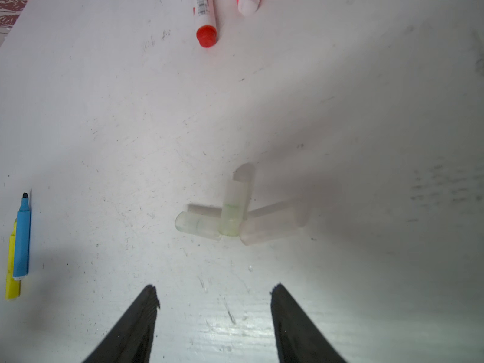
Which way does the blue pen located at (22, 239) travel if it's shoved inward, toward the photo's middle, right or left?
1: right
2: left
1
If the robot was trying to centre the blue pen located at (22, 239), did its aim overshoot to the right?
1: no
2: yes
2
Is the yellow pen located at (10, 280) closer to the image's left edge than to its right edge?
1: yes
2: no
1
